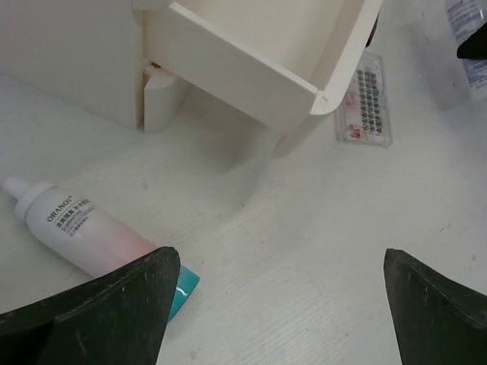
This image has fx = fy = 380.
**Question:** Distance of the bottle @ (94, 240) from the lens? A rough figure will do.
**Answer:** 11 inches

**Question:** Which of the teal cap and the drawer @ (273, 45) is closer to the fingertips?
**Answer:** the teal cap

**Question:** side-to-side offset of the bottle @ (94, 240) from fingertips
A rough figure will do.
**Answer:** 5 inches to the left

